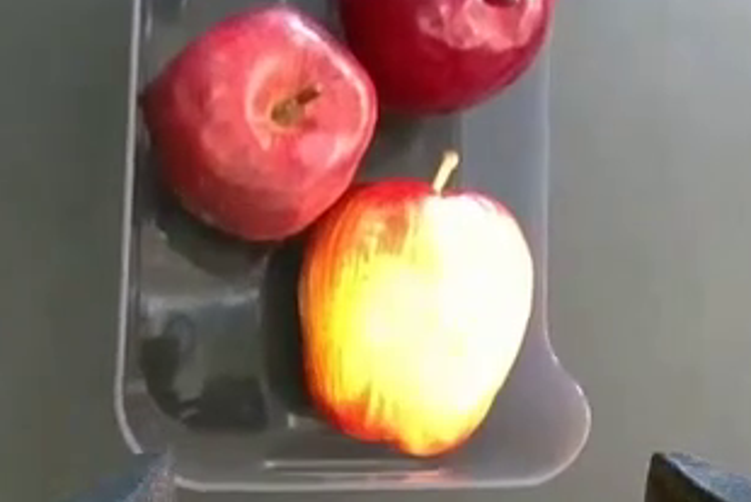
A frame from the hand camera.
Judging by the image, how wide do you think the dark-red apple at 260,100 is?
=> 2.6 inches.
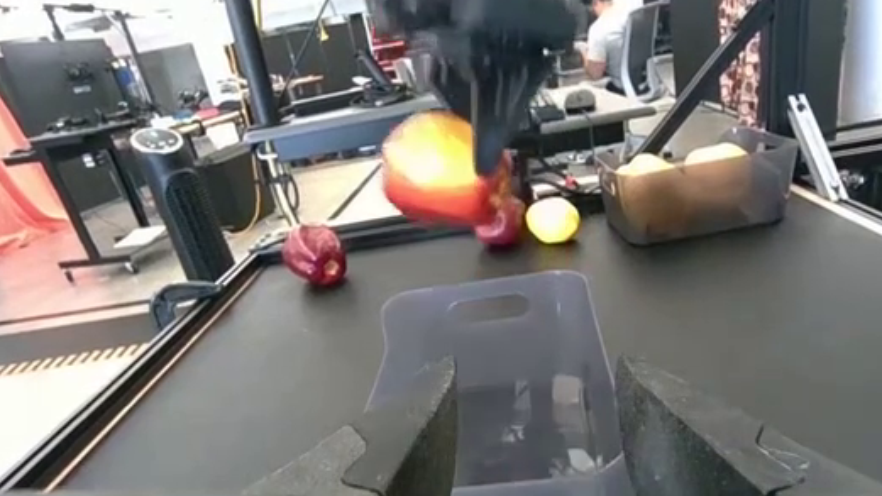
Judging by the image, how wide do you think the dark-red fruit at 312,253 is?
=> 2.9 inches.
